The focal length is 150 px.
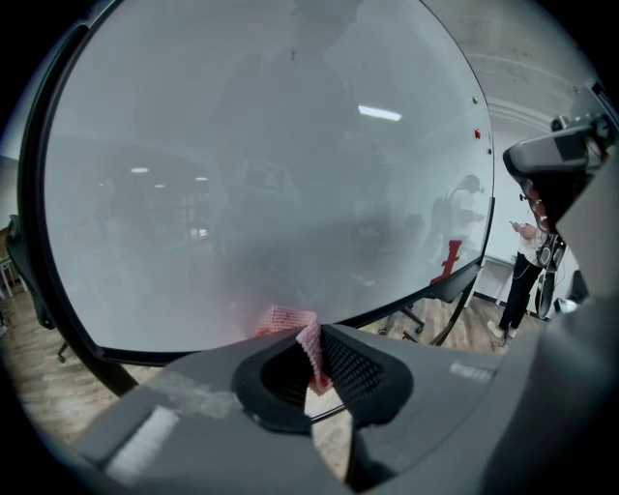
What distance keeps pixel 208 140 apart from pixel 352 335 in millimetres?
156

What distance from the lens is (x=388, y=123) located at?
0.378 feet

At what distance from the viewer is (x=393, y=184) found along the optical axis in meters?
0.141

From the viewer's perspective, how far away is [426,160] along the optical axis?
15.3cm

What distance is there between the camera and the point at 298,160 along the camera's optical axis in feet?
0.321

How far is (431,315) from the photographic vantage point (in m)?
1.276

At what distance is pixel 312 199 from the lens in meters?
0.112

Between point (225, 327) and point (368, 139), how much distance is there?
0.220m

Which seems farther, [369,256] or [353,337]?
[369,256]

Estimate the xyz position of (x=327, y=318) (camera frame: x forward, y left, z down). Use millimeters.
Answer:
(158, -16, 77)

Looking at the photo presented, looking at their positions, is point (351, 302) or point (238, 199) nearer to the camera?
point (238, 199)

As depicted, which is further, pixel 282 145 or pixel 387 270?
pixel 387 270

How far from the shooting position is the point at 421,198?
16.8cm

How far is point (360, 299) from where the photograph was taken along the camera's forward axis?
171 mm

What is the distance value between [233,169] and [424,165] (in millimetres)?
225

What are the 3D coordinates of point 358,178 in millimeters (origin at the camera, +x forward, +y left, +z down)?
(122, -41, -67)

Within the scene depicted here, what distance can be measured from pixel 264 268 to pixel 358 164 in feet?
0.400

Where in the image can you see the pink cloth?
[311,351]
